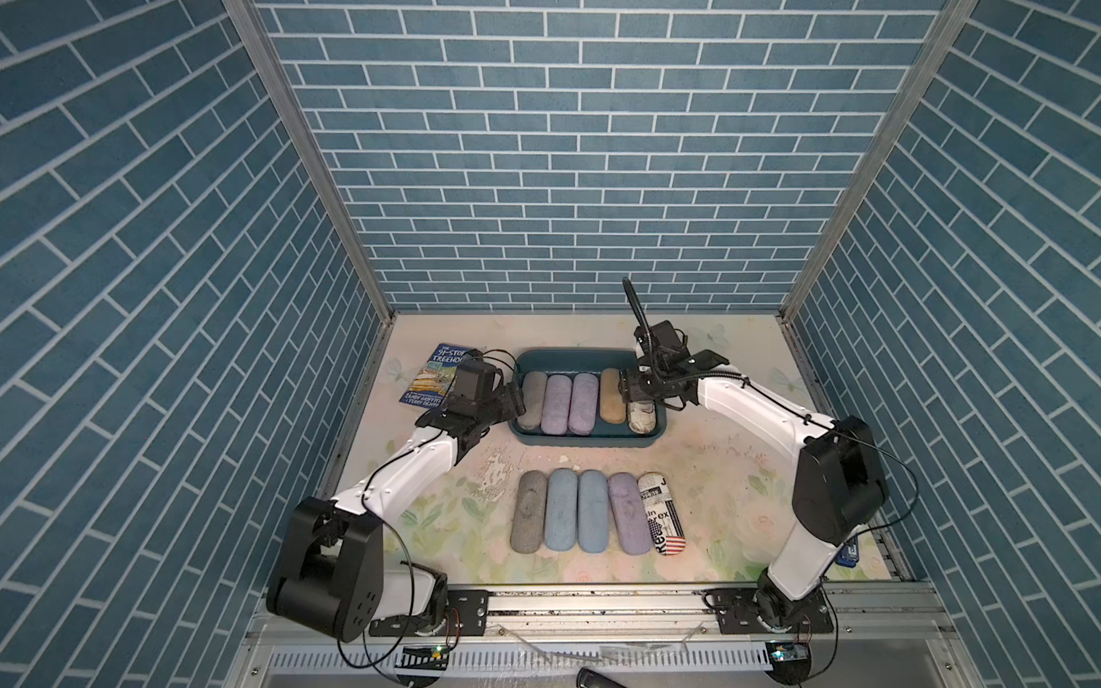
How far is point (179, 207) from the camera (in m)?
0.60
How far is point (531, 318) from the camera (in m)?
1.27
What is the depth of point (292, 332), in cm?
85.3
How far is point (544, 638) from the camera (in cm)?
73.4
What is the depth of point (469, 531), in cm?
84.9
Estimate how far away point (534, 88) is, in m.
0.81
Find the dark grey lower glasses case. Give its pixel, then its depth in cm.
(528, 524), 82.4 cm
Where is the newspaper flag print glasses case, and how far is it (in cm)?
(663, 523), 82.8 cm
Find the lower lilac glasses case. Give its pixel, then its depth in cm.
(634, 534), 81.1 cm
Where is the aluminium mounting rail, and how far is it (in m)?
(887, 613), 0.774 m
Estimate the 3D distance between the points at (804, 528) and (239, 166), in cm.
102.8
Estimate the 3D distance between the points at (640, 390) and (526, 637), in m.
0.48
